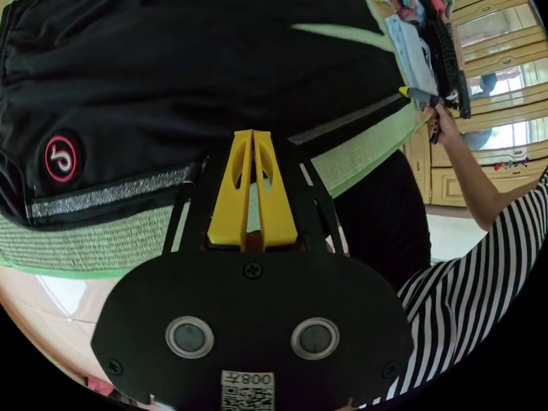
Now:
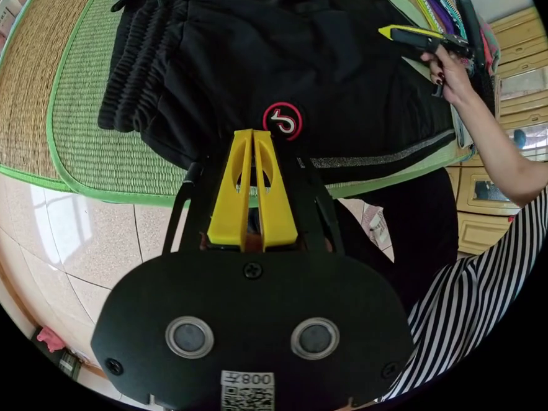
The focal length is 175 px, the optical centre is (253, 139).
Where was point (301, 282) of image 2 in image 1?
on the gripper
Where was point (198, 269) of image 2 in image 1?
on the gripper
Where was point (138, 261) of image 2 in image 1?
hidden
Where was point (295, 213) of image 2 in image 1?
on the gripper
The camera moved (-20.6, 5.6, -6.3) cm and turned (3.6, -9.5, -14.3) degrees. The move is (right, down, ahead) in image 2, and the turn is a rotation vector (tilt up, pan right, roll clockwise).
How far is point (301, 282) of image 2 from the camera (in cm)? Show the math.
Same point in image 1: it moves with the camera, so can't triangulate
Depth by eye ≈ 4.3 cm
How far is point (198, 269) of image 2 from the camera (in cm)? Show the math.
Same point in image 1: it moves with the camera, so can't triangulate
Depth by eye ≈ 4.6 cm
